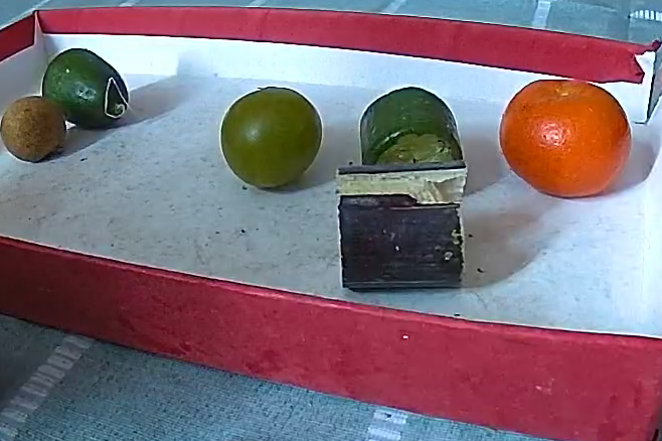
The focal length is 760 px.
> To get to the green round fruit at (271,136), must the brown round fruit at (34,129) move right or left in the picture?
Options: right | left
right
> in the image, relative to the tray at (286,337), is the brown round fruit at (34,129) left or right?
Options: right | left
left
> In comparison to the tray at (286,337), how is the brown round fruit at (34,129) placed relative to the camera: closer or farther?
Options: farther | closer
farther
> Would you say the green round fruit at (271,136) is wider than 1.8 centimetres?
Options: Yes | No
Yes
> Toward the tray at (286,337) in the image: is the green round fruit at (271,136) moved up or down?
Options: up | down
down
